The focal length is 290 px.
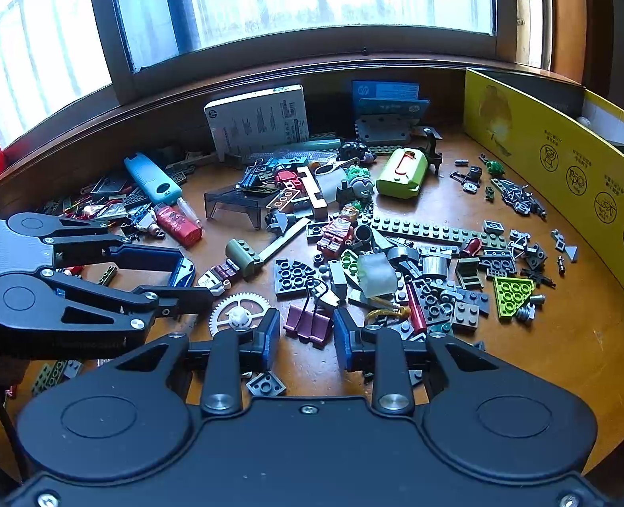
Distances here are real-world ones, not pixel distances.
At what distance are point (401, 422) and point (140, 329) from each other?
0.399ft

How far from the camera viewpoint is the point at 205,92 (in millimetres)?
323

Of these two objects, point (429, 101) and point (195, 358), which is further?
point (429, 101)

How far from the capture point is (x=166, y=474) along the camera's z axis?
0.112 feet

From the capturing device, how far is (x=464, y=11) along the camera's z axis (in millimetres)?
341

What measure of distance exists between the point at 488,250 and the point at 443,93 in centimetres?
26.9

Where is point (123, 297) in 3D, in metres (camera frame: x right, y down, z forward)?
(-0.098, 0.024, 0.131)

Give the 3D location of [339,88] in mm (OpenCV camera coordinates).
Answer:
(35, -212, 336)

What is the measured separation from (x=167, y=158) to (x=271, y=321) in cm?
33.6

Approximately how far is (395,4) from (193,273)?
20.00 inches

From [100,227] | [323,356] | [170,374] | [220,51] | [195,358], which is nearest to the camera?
[170,374]

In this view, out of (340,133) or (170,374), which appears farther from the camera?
(340,133)

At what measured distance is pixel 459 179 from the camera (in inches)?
10.47

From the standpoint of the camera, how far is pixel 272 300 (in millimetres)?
193

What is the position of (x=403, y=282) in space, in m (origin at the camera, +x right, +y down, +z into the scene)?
(0.059, 0.019, 0.185)

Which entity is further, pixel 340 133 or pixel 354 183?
pixel 340 133

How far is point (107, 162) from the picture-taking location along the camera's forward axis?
1.181 feet

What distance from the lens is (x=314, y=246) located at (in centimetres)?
22.4

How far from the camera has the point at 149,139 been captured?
35.0 centimetres

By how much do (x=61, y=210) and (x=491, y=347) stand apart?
1.855ft

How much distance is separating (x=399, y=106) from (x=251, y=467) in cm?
37.9

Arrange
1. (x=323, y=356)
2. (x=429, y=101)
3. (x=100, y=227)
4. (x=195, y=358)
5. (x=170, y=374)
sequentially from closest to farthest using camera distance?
(x=170, y=374) → (x=195, y=358) → (x=323, y=356) → (x=100, y=227) → (x=429, y=101)

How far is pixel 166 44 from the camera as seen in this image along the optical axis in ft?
1.186
